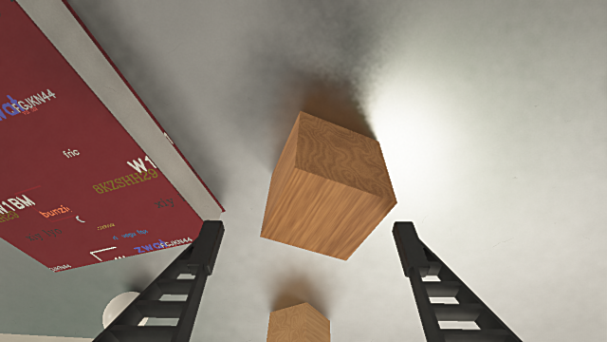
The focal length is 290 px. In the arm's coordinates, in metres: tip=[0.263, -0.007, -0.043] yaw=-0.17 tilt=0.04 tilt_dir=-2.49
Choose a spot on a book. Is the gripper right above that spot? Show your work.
Book: at (83, 149)
Going straight down, the gripper lands at: (308, 221)
Offset right in the image: about -0.119 m
Offset up in the image: about 0.023 m
Image right, in the arm's axes = (cos(yaw), sin(yaw)) = (cos(-0.17), sin(-0.17)) = (0.986, -0.169)
Image up, in the arm's axes = (-sin(yaw), cos(yaw)) = (0.169, 0.986)
Move = offset right * image right + offset up * image up = -0.119 * (0.986, -0.169) + 0.023 * (0.169, 0.986) = (-0.113, 0.043) m
New position = tip + move = (0.263, -0.007) + (-0.113, 0.043) = (0.150, 0.036) m
Length of the move = sqrt((-0.113)^2 + 0.043^2) = 0.121 m
Lined up (within 0.02 m)? 0.121 >= 0.02, so no
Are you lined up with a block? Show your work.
Block: at (298, 325)
Going straight down, the gripper lands at: (308, 221)
Offset right in the image: about -0.010 m
Offset up in the image: about -0.187 m
Image right, in the arm's axes = (cos(yaw), sin(yaw)) = (cos(-0.17), sin(-0.17)) = (0.986, -0.169)
Image up, in the arm's axes = (-sin(yaw), cos(yaw)) = (0.169, 0.986)
Move = offset right * image right + offset up * image up = -0.010 * (0.986, -0.169) + (-0.187) * (0.169, 0.986) = (-0.041, -0.183) m
New position = tip + move = (0.263, -0.007) + (-0.041, -0.183) = (0.222, -0.190) m
Length of the move = sqrt((-0.041)^2 + (-0.183)^2) = 0.188 m
Lined up (within 0.02 m)? 0.188 >= 0.02, so no
